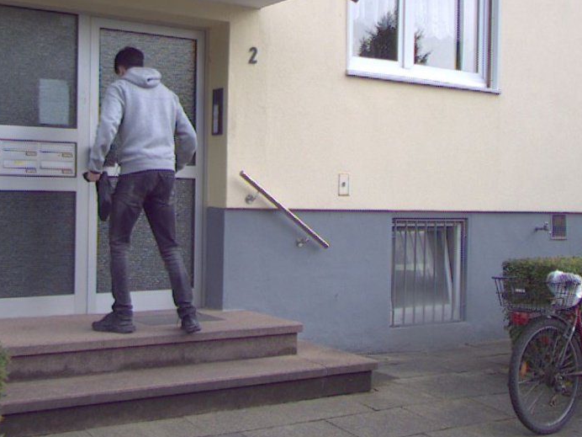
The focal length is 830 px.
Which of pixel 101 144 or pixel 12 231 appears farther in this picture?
pixel 12 231

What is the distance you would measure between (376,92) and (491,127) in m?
1.44

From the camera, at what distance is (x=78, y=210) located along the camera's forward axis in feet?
18.6

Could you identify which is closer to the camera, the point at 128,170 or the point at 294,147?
the point at 128,170

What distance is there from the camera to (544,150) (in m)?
8.26

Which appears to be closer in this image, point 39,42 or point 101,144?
point 101,144

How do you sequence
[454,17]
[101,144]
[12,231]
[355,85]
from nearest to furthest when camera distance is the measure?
[101,144], [12,231], [355,85], [454,17]

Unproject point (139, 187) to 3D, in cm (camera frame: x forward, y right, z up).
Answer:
(489, -91, 18)

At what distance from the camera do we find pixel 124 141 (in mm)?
4903

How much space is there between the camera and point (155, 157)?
193 inches

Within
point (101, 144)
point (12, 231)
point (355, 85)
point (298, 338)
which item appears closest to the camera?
point (101, 144)

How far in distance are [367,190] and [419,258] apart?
0.98 m

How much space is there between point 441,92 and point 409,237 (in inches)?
49.6

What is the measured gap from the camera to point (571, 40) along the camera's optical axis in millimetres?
8467

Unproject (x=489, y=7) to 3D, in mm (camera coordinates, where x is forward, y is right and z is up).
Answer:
(7797, 1807, 1867)

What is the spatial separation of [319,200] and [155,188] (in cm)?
197

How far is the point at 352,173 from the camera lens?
6842mm

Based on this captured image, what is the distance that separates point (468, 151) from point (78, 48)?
12.1ft

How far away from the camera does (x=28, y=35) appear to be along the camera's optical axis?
215 inches

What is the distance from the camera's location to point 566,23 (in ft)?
27.5

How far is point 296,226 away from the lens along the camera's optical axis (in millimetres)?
6510

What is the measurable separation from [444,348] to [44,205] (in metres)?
3.69

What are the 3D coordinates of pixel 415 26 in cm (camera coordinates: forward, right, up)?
(770, 112, 168)
